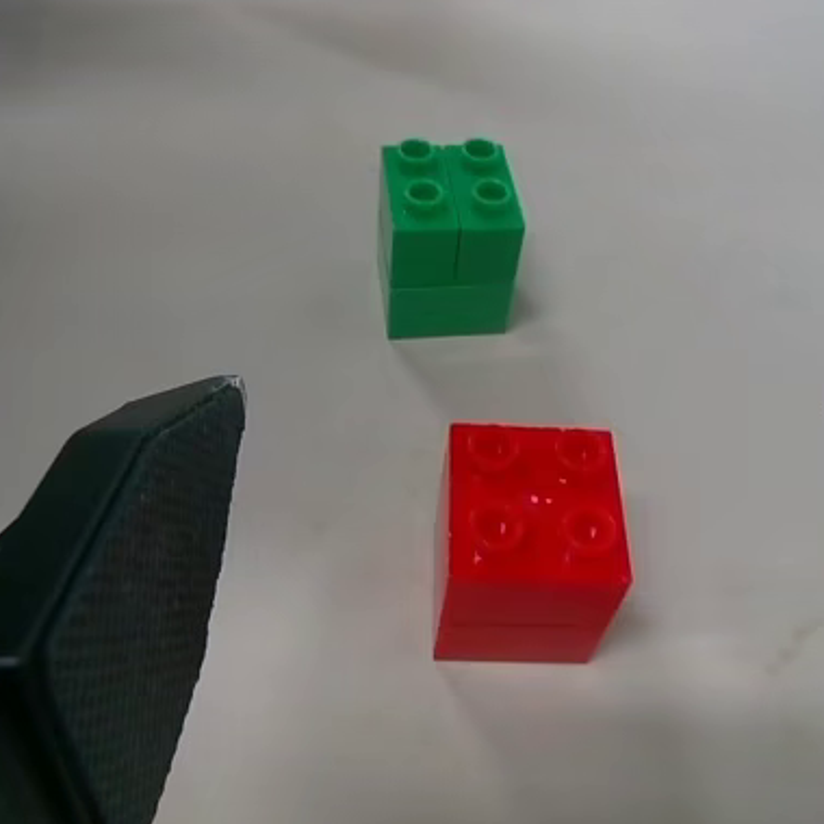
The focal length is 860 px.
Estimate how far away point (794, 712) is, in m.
0.154
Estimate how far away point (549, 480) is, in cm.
14.6
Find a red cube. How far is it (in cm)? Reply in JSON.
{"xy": [530, 515], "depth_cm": 14.1}
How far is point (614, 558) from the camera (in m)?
0.137
